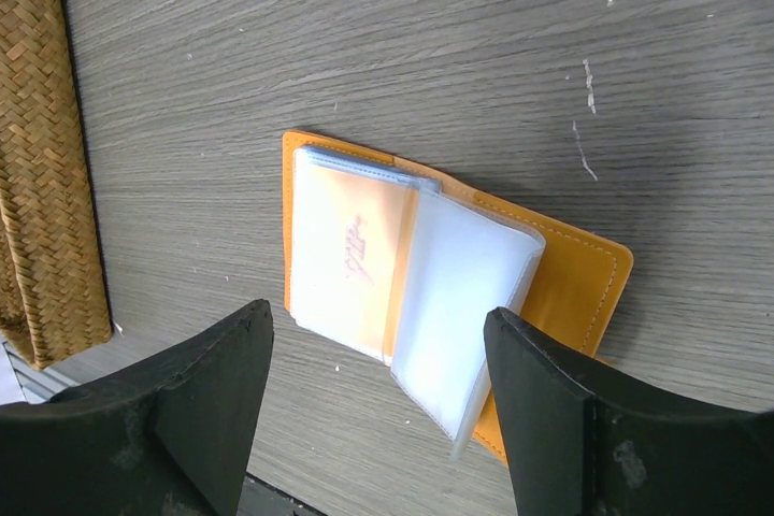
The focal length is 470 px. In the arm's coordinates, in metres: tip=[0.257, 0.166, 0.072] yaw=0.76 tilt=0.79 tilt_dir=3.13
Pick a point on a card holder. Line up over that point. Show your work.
Card holder: at (585, 262)
Where the gripper would land: (442, 272)
Offset right in the picture ≈ 0.051 m
Offset up in the picture ≈ 0.014 m
Picture right, in the arm's axes = (cos(yaw), sin(yaw)) = (cos(0.76), sin(0.76)) = (0.725, 0.689)
Picture up, in the arm's axes = (-sin(yaw), cos(yaw)) = (-0.689, 0.725)
Move = offset right × picture right + offset up × picture up = 0.051 × (0.725, 0.689) + 0.014 × (-0.689, 0.725) = (0.027, 0.045) m
Target = tip + move = (0.257, 0.166) + (0.027, 0.045) = (0.284, 0.211) m
Distance to move = √(0.027² + 0.045²) = 0.052 m
Lined up already (within 0.02 m)? 0.052 ≥ 0.02, so no
